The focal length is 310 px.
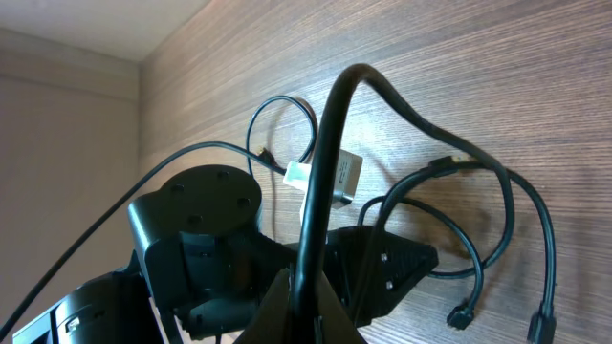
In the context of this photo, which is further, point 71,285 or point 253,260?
point 71,285

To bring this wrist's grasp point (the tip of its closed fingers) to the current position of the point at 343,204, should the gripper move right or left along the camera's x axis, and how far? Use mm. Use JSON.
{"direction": "right", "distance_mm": 35}

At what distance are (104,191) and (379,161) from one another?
80.8 cm

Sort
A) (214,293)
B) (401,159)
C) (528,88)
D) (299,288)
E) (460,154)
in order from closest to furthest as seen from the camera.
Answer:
(299,288) < (214,293) < (528,88) < (460,154) < (401,159)

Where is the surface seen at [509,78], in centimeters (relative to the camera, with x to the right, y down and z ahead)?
(16.5, -7.4, 24.5)

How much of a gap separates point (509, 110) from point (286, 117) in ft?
0.883

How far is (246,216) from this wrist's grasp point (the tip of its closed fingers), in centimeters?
7.8

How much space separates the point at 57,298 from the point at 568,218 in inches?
40.11

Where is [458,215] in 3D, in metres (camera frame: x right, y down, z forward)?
(0.136, 0.039, 0.271)

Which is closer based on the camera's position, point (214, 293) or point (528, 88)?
point (214, 293)

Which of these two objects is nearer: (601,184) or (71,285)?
(601,184)

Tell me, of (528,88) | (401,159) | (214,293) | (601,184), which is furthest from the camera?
(401,159)

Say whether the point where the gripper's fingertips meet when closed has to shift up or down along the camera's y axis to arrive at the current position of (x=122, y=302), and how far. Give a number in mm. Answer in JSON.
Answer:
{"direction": "down", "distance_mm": 46}

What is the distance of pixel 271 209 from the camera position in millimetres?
456

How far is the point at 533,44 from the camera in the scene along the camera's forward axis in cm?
23.4

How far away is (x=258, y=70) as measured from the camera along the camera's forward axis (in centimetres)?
48.5

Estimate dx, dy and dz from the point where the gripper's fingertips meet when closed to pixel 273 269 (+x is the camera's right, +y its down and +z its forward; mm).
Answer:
(-21, 34, 121)

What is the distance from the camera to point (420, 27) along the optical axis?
29.8 centimetres

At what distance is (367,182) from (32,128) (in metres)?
0.844

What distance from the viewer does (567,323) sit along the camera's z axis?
217mm

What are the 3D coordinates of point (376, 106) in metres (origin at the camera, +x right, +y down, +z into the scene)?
(0.079, -0.069, 0.332)

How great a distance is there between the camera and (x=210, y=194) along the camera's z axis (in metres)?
0.175

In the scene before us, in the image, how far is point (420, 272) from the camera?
24.8 centimetres

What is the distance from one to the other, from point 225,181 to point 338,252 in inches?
3.48

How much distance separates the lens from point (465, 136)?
26.8 centimetres

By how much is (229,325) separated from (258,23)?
441mm

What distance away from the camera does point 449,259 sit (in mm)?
275
